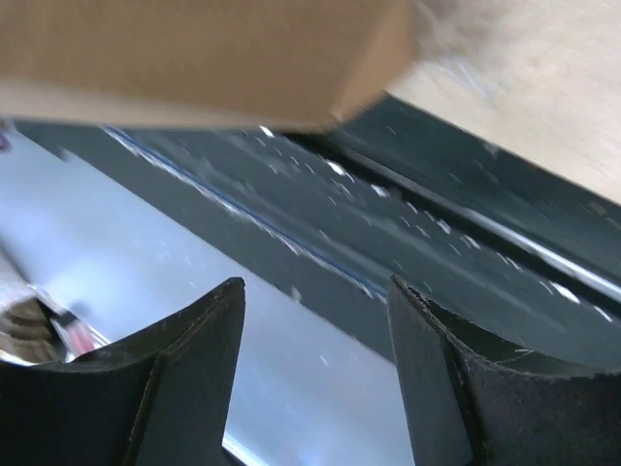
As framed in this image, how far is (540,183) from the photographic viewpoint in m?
0.143

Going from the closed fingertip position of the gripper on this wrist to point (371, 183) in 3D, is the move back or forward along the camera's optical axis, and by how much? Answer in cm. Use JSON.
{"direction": "forward", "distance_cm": 3.2}

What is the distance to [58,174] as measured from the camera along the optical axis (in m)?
0.361

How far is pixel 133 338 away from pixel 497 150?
5.39 inches

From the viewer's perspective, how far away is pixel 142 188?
0.956ft

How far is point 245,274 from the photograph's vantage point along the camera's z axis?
28.4 cm

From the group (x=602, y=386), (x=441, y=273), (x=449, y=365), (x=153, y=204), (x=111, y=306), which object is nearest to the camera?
(x=602, y=386)

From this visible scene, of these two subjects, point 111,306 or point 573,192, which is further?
point 111,306

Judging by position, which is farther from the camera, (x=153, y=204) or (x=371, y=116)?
(x=153, y=204)

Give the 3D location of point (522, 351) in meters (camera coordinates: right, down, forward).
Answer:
(0.041, 0.023, 0.076)

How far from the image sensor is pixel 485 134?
0.143 metres

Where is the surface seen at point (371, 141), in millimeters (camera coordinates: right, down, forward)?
(23, -43, 169)

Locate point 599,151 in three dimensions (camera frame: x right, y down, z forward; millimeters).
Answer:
(95, -29, 127)

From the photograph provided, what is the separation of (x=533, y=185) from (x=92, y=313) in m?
0.566

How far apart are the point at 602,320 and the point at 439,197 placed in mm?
86

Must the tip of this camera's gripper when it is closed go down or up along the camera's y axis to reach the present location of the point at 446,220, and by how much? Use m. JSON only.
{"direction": "up", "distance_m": 0.026}

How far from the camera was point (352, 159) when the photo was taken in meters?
0.180

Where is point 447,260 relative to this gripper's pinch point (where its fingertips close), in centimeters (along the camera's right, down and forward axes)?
(6.3, -0.8, 3.2)

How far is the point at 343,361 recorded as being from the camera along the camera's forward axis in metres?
0.285

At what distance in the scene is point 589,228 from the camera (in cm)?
14.3

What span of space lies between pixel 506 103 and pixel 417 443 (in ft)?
0.377

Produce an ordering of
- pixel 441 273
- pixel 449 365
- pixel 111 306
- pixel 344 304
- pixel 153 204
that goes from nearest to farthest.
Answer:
pixel 449 365 → pixel 441 273 → pixel 344 304 → pixel 153 204 → pixel 111 306

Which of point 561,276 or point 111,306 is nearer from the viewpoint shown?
point 561,276

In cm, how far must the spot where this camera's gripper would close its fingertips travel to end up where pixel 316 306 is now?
11.3

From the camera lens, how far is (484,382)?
0.203 ft

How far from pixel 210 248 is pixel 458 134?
203 millimetres

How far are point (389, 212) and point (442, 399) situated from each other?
11.2 centimetres
